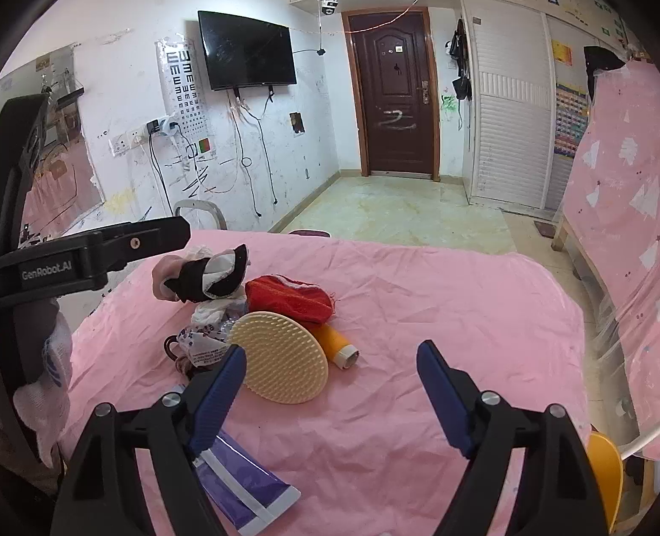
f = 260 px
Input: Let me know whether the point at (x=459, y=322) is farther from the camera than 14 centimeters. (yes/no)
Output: yes
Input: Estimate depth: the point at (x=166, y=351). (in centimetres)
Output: 19.0
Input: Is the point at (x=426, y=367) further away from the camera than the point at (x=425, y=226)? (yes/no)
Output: no
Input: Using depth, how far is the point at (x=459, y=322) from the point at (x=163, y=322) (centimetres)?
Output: 29.3
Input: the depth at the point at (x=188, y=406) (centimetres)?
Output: 6.6
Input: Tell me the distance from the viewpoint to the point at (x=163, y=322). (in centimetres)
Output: 23.7
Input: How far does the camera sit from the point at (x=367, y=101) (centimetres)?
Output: 243.0
